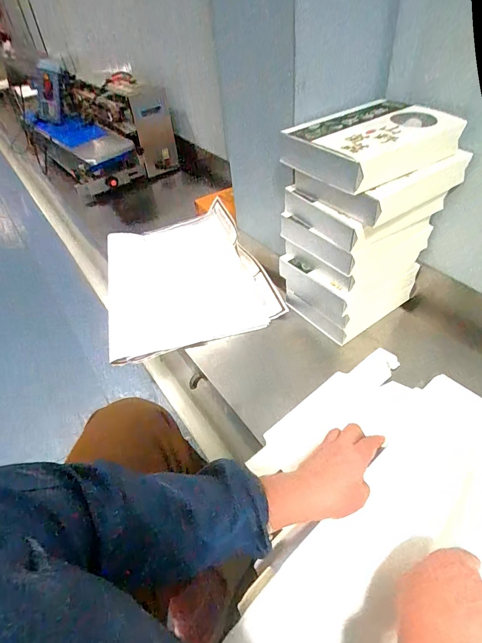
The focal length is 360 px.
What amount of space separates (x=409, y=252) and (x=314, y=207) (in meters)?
0.22

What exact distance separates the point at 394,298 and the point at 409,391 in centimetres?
21.5

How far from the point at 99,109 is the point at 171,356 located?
782mm

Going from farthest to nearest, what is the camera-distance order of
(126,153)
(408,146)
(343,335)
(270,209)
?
(126,153) > (270,209) > (343,335) > (408,146)

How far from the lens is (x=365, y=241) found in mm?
537

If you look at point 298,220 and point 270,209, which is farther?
point 270,209

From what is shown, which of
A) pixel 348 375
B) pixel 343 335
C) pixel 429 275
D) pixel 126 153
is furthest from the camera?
pixel 126 153

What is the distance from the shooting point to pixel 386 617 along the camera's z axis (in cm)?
37.3

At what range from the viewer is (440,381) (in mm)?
586

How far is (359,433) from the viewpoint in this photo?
472 mm

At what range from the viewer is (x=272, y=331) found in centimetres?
72.1

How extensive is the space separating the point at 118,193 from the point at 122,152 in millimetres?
241

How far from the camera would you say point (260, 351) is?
0.69 meters

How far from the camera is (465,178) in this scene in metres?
0.58

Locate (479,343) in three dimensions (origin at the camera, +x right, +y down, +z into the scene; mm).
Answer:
(476, 44, 724)

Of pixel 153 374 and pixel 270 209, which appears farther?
pixel 153 374

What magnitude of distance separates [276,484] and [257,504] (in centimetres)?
4.6

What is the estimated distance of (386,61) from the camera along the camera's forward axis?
0.61 meters

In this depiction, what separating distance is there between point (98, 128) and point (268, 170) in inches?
28.04

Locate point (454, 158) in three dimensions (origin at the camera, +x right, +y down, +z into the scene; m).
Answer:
(0.315, -0.240, 0.535)

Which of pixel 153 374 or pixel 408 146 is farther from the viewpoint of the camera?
pixel 153 374

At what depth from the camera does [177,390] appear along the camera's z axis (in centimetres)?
114.7

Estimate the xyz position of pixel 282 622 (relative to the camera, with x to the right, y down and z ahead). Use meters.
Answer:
(0.046, 0.332, 0.401)
